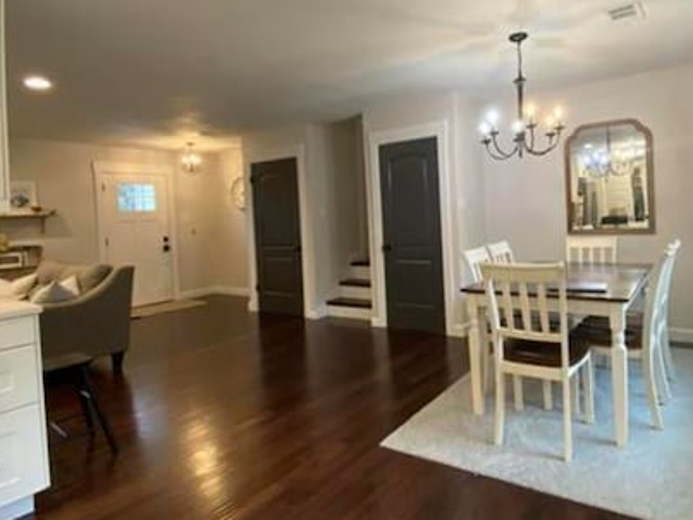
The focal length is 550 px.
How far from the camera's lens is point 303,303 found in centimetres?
664

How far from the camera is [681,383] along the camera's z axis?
3.38 m

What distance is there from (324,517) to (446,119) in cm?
361

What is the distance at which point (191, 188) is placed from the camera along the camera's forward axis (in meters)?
8.50

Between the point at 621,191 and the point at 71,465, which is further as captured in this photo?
the point at 621,191

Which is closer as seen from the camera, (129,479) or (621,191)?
(129,479)

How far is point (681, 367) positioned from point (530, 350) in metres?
1.57

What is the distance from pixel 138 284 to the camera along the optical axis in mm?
7872

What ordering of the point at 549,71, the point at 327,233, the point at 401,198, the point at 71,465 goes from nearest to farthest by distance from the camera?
the point at 71,465 < the point at 549,71 < the point at 401,198 < the point at 327,233

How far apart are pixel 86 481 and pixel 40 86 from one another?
3.06m

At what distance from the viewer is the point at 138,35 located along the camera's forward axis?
3322 mm

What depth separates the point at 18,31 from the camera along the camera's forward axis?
3.24 meters

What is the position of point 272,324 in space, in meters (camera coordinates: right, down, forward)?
(-0.79, 0.70, 6.23)

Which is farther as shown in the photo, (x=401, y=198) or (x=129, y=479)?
(x=401, y=198)

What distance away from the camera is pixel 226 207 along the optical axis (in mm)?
8471

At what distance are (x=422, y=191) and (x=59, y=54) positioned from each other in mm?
3065

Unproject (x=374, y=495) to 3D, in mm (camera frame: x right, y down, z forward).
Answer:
(134, 1028, 2493)

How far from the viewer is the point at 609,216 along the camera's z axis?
4517 mm

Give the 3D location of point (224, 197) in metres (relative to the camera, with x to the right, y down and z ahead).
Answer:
(-1.82, -0.98, 8.48)

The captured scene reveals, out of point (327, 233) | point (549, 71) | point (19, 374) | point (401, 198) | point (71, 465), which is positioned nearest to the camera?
point (19, 374)

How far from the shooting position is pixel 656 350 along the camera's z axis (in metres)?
3.05

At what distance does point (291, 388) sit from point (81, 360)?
4.34 feet

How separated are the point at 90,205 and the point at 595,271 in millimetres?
6348
